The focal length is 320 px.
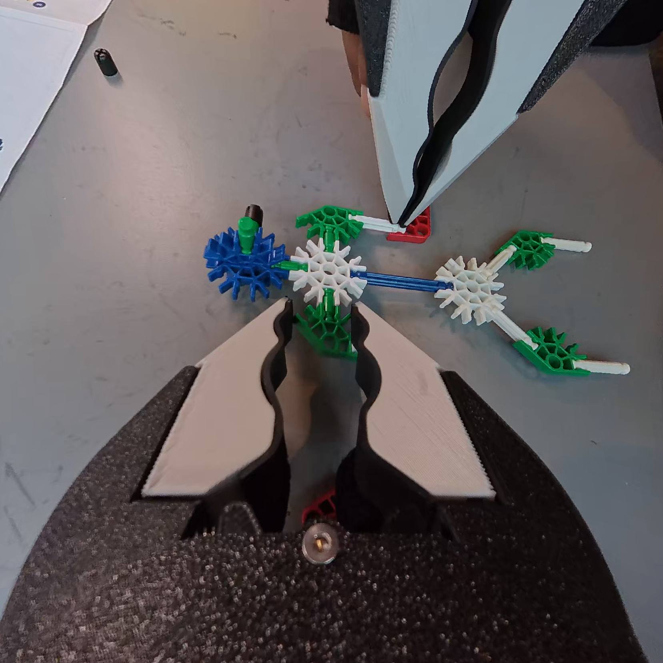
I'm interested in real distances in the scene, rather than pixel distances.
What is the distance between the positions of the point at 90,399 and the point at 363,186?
181 mm

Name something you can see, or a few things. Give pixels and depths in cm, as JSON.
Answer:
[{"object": "loose black cap", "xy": [109, 63], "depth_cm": 18.9}, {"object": "blue rod", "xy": [399, 281], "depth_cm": 16.4}, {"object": "blue connector", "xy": [245, 264], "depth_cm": 14.6}]

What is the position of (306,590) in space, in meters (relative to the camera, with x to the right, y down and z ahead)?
(-0.004, 0.038, 0.046)

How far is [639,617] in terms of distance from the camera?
0.143 m

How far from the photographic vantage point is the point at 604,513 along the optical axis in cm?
15.5

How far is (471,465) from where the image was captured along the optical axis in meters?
0.069

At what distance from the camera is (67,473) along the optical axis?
0.432 feet

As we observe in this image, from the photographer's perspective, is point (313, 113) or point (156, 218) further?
point (313, 113)

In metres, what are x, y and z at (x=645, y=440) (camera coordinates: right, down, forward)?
(0.163, 0.057, 0.168)

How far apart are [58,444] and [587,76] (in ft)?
1.334

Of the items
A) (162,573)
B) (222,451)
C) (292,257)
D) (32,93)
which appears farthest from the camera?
(32,93)

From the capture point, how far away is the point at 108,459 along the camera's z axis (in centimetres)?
6.8

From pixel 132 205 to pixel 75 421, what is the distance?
11.2cm

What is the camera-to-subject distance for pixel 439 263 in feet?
0.609

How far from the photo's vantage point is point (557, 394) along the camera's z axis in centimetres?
17.0

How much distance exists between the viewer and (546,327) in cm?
18.2

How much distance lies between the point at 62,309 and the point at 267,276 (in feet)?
0.325

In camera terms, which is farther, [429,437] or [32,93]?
[32,93]
